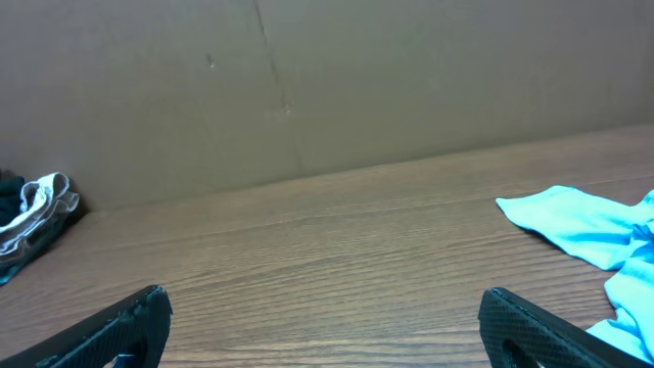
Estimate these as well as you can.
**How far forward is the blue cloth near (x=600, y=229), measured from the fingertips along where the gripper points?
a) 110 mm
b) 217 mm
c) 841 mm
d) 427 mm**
b

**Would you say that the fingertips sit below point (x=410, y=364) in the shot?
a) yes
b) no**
b

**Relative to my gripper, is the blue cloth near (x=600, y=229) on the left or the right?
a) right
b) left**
a

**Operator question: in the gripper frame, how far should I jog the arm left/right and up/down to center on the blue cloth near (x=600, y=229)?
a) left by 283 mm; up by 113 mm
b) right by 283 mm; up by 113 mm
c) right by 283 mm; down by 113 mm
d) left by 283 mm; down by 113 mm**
c

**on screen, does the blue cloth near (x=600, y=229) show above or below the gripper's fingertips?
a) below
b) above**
b

